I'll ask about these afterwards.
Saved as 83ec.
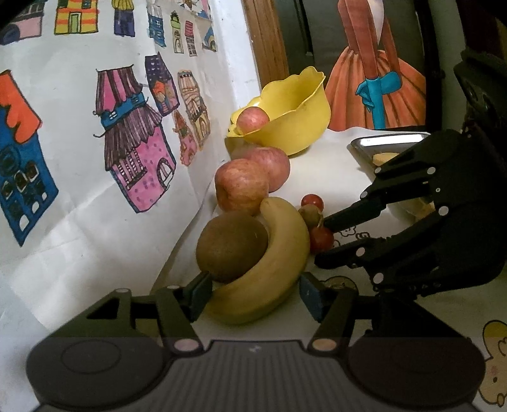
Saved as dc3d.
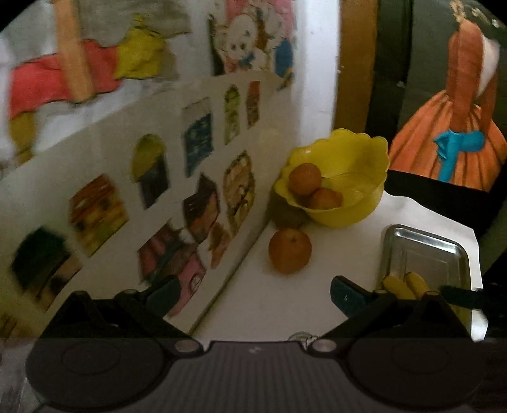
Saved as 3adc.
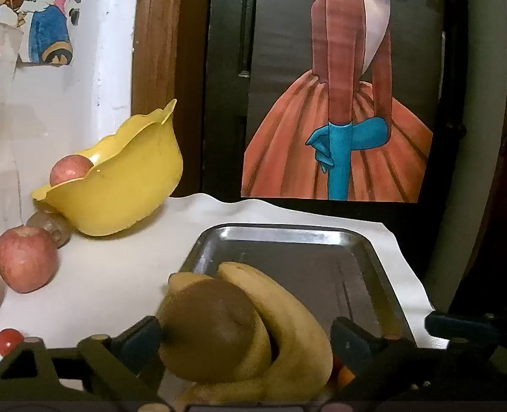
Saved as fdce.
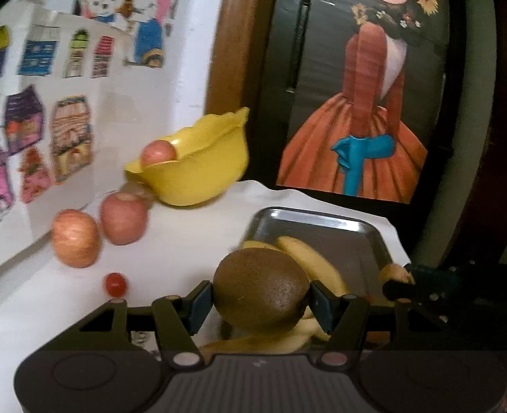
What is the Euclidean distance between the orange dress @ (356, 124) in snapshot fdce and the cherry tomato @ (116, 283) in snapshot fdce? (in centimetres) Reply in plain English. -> About 80.7 cm apart.
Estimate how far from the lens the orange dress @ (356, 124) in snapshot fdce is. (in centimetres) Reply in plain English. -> Looks like 76.2 cm.
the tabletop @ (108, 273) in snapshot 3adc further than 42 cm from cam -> No.
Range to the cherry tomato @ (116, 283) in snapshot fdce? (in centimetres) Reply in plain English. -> Maybe 20.6 cm.
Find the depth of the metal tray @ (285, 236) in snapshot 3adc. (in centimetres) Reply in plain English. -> Its depth is about 38.4 cm.
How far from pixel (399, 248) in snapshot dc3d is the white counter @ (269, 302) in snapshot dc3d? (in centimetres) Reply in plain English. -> Roughly 26.9 cm.
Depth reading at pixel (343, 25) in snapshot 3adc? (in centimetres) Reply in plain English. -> Looks like 69.5 cm.
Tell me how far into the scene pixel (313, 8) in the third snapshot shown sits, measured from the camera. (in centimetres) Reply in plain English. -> That's 66.6 cm.
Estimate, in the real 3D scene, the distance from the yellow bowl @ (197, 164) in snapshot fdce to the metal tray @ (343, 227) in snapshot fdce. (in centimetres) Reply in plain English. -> About 25.4 cm.
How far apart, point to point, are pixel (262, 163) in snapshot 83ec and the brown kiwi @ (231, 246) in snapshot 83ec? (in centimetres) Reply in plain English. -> Roughly 15.0 cm in a straight line.
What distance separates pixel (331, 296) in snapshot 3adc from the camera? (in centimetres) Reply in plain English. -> Roughly 28.0 cm from the viewpoint.
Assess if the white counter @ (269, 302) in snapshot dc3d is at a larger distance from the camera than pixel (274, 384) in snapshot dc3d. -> Yes.
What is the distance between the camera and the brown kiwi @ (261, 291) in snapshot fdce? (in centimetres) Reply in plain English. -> The depth is 12.4 cm.
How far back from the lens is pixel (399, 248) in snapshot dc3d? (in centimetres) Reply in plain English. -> About 38.9 cm from the camera.
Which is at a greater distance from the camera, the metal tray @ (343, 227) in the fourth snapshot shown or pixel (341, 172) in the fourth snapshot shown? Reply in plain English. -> Looks like pixel (341, 172) in the fourth snapshot shown.
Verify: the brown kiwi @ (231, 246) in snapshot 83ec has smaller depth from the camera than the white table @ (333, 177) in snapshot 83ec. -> Yes.
